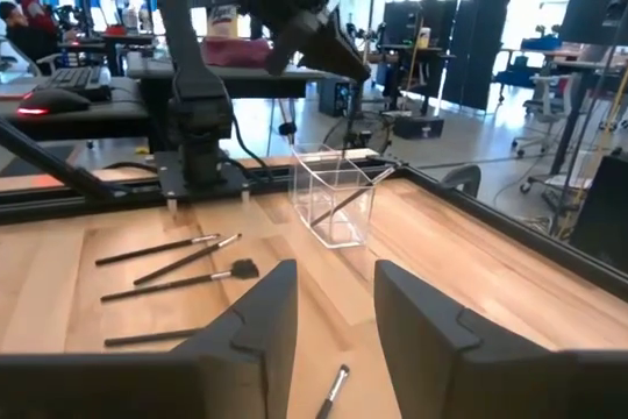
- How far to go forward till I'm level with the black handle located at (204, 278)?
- About 24.4cm.
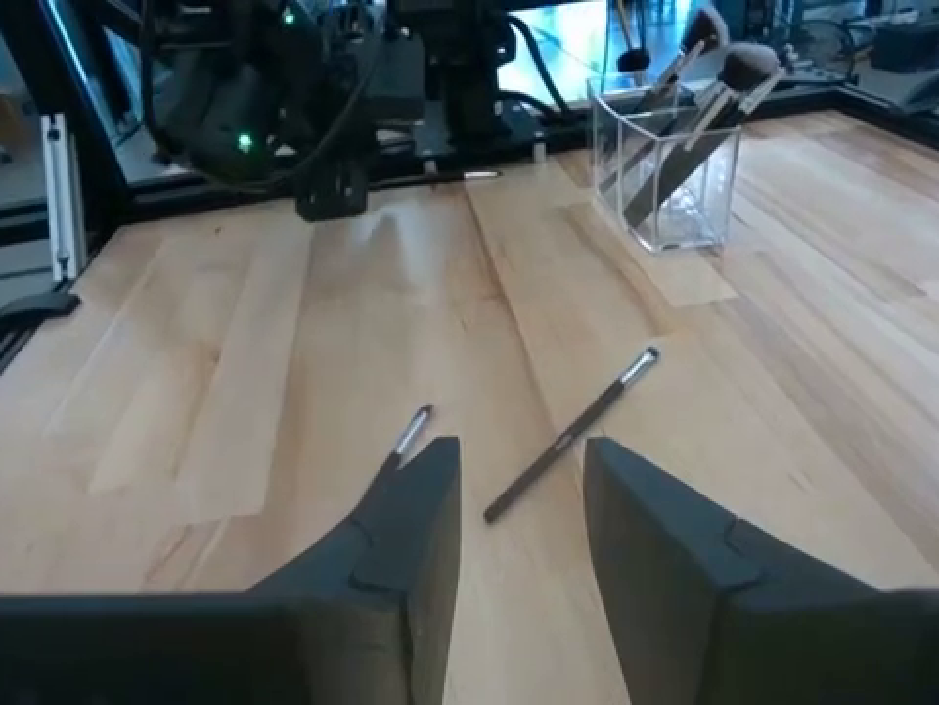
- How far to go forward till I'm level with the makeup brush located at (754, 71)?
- About 31.1cm.
